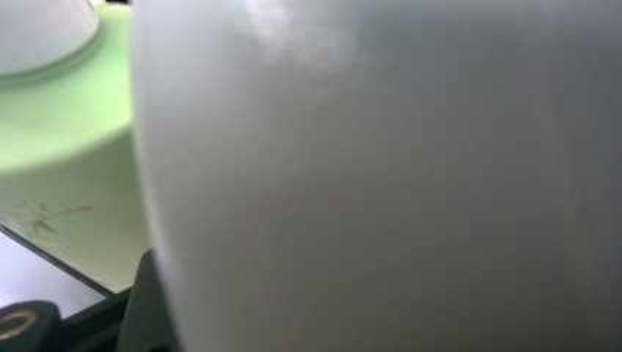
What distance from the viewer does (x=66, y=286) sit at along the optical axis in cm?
23.6

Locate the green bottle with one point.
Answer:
[66,169]

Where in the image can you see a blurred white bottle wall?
[382,176]
